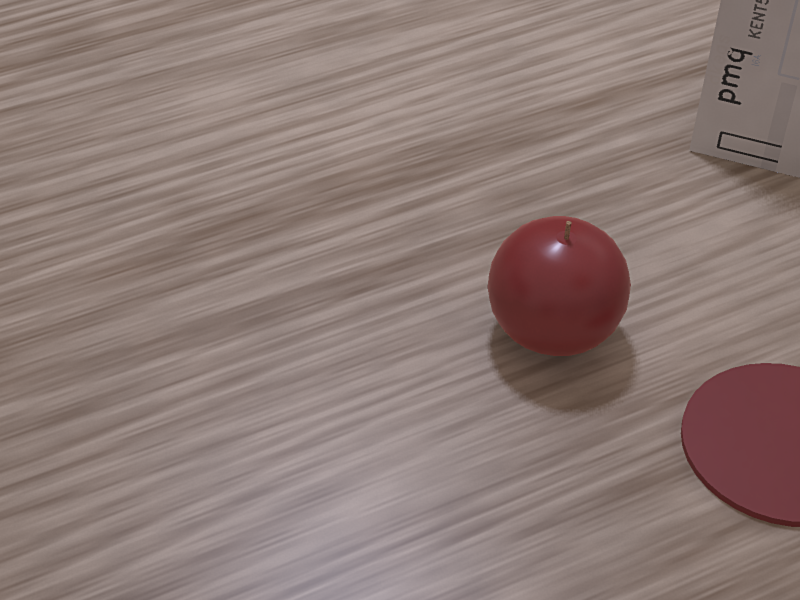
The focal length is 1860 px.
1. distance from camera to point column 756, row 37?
~100.1 cm.
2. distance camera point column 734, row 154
~105.8 cm.
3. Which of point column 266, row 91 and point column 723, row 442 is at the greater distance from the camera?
Point column 266, row 91.
